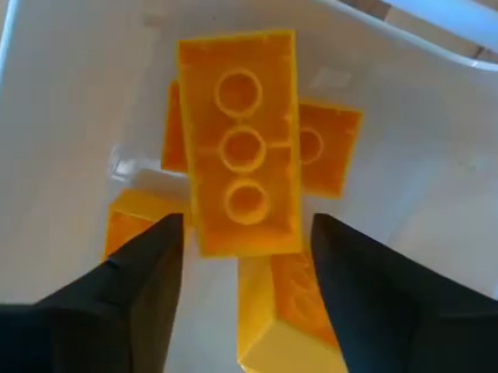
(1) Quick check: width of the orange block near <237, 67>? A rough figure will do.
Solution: 3 cm
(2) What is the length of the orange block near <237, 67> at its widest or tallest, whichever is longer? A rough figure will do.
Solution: 6 cm
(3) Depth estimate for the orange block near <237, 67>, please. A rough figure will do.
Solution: 10 cm
